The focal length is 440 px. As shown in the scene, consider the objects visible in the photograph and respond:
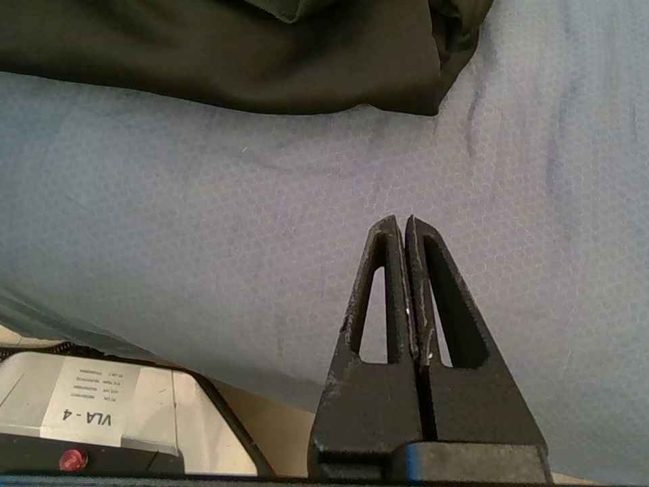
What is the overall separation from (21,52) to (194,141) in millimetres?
146

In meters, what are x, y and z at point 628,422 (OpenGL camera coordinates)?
(0.215, -0.127, -0.286)

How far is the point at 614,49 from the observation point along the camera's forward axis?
13.26 inches

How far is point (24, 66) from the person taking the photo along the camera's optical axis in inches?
13.84

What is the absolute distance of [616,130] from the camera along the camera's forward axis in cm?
31.4

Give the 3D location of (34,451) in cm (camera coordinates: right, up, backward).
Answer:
(-45.4, -32.8, -72.3)

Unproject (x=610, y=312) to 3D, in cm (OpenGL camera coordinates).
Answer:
(19.6, -4.7, -27.9)

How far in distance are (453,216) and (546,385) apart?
0.438ft

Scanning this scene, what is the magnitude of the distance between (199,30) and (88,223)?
0.159 meters

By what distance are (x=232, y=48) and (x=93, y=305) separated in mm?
223

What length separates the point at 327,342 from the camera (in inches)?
12.25

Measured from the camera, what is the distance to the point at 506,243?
0.964 ft

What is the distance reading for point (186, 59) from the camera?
314mm

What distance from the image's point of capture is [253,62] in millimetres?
315

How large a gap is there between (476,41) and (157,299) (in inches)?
12.55

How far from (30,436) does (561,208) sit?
33.24 inches

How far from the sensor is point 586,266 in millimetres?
286

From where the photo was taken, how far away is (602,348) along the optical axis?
27.7cm
